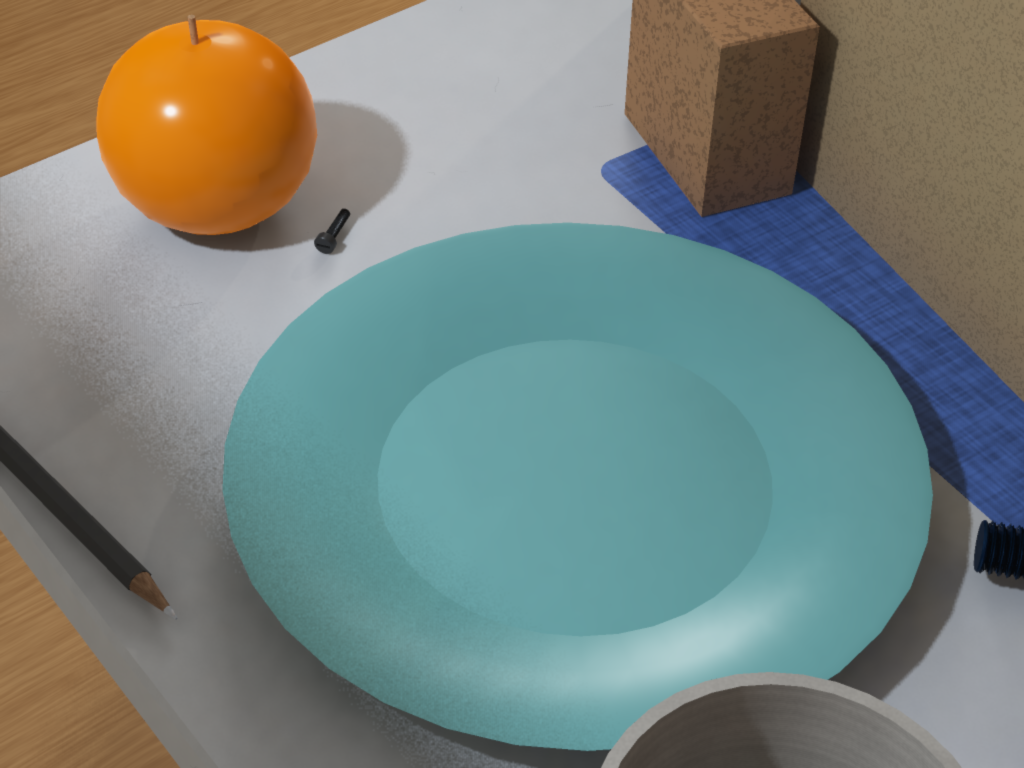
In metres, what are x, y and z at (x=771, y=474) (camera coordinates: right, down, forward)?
(0.080, 0.028, 0.504)

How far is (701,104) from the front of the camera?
0.572 meters

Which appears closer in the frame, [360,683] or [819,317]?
[360,683]

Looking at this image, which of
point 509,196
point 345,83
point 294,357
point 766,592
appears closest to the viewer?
point 766,592

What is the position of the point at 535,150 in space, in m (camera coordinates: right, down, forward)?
(0.009, -0.089, 0.626)

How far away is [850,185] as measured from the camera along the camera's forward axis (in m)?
0.588

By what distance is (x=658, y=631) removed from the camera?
1.512 ft

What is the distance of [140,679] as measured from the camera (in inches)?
17.96

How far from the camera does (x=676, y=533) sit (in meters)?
0.488

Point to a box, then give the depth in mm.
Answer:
[722,94], 561 mm

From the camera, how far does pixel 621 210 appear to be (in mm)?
601

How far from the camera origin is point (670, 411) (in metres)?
0.523

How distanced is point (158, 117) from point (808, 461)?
0.781 ft

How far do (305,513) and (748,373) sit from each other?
5.95 inches

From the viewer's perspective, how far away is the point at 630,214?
600mm

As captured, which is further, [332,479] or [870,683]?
[332,479]

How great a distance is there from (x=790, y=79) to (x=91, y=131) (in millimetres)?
1250

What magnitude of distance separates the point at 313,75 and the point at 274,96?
0.370 ft
